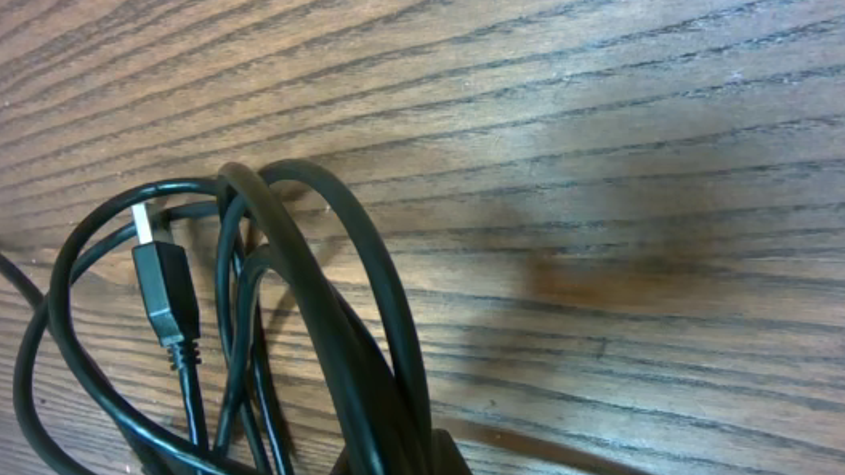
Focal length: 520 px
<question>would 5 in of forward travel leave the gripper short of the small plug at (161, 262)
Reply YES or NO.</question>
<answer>NO</answer>
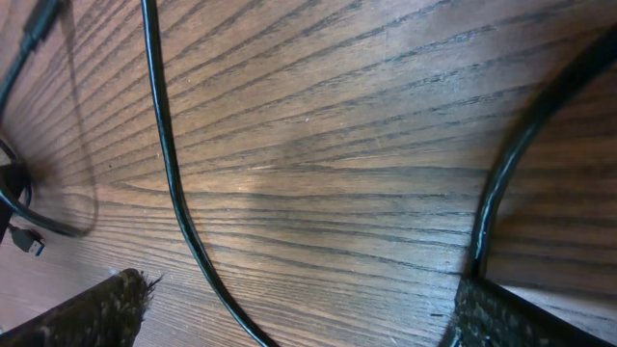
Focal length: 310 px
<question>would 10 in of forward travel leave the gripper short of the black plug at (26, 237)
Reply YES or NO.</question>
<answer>NO</answer>
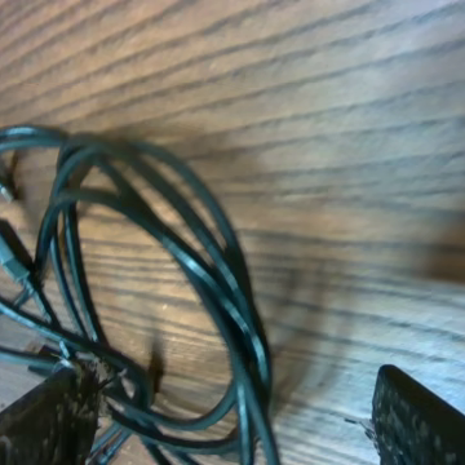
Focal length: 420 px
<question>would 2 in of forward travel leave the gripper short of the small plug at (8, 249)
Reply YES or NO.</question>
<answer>YES</answer>
